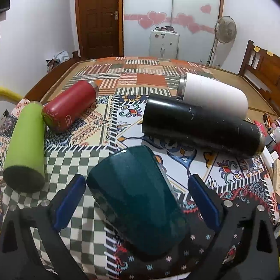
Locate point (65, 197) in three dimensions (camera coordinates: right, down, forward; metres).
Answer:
(-0.051, 0.040, 0.075)

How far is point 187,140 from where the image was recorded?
18.1 cm

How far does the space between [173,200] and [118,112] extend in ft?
0.66

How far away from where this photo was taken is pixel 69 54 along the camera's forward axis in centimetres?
183.3

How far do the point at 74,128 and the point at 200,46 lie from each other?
226.2 cm

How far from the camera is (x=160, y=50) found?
1.41m

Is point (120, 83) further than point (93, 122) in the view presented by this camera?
Yes

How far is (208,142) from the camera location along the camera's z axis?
170 mm

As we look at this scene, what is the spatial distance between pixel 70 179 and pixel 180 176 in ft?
0.50

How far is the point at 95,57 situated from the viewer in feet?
7.34

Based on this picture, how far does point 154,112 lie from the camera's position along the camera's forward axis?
0.17 metres

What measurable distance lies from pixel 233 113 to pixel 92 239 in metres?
0.27

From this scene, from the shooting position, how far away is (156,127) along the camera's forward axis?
0.18 metres

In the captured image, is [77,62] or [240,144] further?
[77,62]

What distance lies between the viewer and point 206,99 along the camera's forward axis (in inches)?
7.38

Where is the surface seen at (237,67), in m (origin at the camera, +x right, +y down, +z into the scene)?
(1.298, -0.953, 1.198)

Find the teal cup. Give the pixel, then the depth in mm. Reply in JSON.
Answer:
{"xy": [137, 198], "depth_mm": 88}
